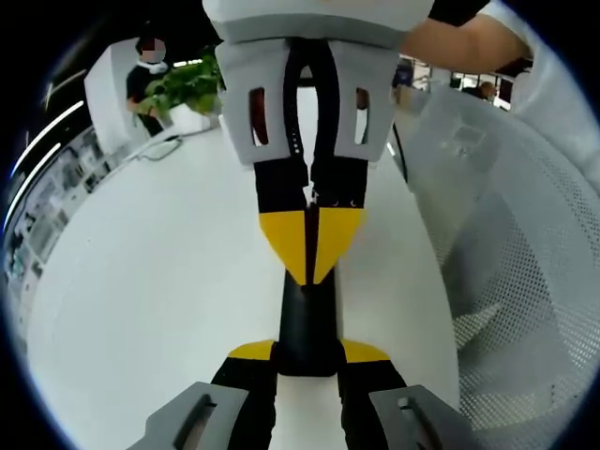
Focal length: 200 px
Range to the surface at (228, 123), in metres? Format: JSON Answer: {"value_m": 0.065}
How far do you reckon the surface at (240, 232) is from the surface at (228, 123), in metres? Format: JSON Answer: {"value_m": 0.145}
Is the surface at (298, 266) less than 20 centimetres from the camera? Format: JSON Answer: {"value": true}
